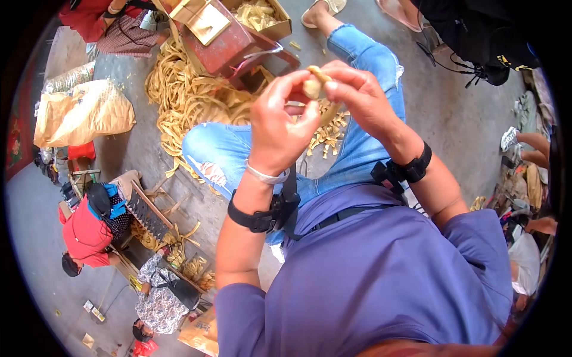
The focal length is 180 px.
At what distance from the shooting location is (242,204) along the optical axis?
0.230 meters

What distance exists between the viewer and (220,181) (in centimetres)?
36.5

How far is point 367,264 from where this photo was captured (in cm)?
17.5

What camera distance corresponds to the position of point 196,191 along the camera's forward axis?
3.304 feet

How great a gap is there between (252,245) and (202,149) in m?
0.213

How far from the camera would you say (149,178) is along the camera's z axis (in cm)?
105.7

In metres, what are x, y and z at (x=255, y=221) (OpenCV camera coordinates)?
(-0.037, 0.063, 0.239)

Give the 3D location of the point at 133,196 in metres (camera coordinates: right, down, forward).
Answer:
(-0.830, 0.116, 0.753)

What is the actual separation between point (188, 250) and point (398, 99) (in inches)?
63.58

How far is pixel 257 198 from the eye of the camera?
0.732ft

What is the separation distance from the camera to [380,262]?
0.166 metres

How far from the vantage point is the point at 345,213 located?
12.77 inches

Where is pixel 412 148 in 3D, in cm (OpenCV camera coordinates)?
(18.2, -3.9, 21.0)

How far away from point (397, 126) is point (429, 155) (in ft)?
0.253

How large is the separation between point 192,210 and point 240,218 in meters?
1.041

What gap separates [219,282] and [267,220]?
5.75 inches

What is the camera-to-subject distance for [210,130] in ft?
1.156
